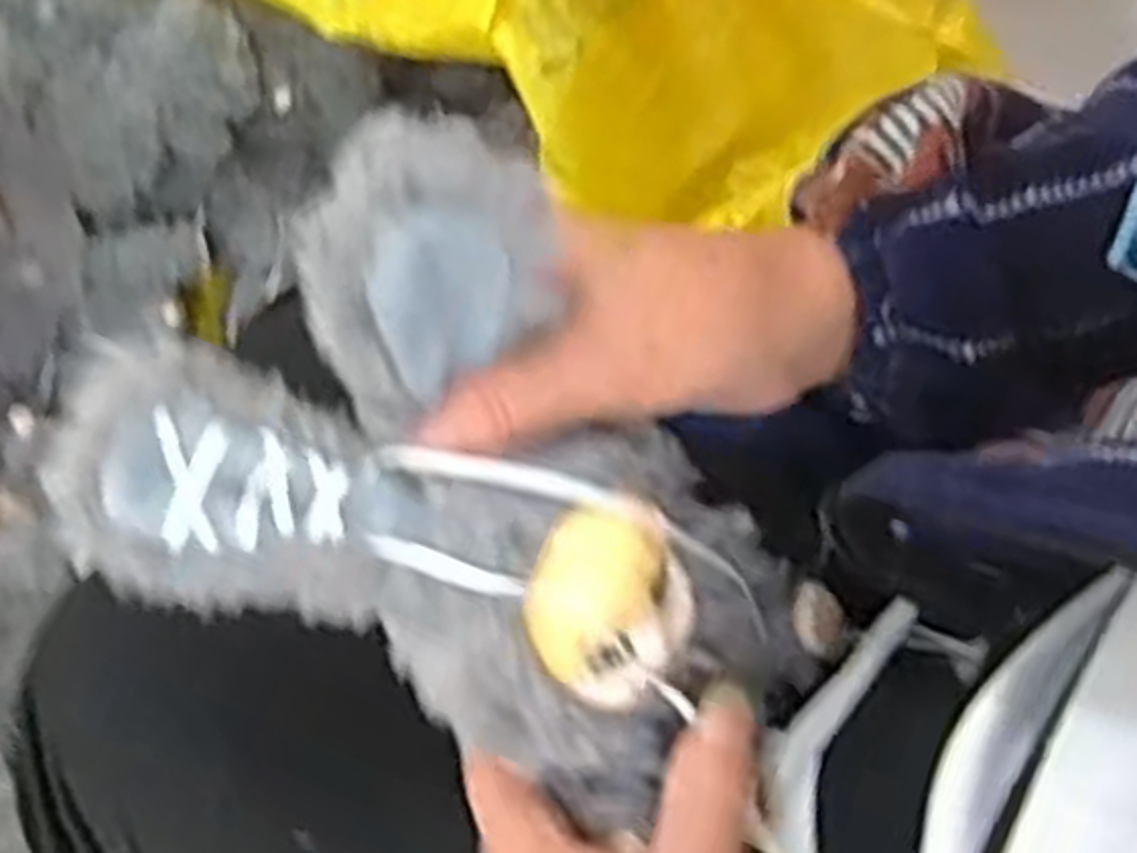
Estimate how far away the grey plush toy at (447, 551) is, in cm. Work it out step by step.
Opposite edges: (350, 133), (810, 678)
Physical size: about 18.0 cm
Apparent size = sqrt((810 - 350)^2 + (678 - 133)^2) = 713 px
Focal length: about 1350 px
Depth = focal length * physical size / apparent size = 1350 * 18.0 / 713 = 34.1 cm
